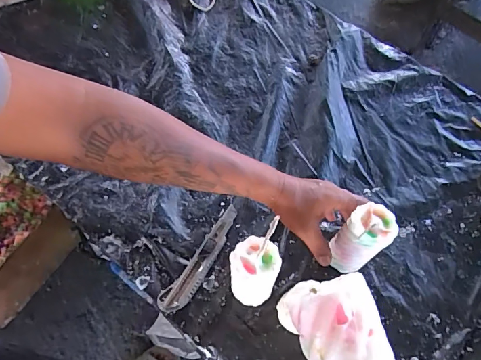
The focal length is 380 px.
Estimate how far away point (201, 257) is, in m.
0.513
